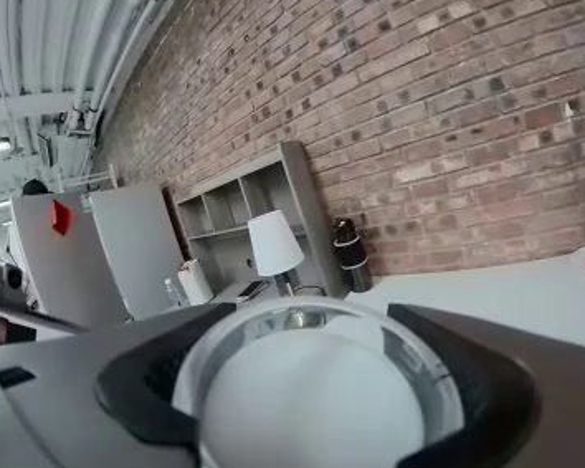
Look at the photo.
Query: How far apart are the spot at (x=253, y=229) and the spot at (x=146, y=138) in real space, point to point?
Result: 1.721 m.
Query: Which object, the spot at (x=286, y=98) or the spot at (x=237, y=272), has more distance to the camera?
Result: The spot at (x=237, y=272).
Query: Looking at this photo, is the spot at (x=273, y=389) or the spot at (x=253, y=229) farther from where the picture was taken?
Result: The spot at (x=253, y=229).
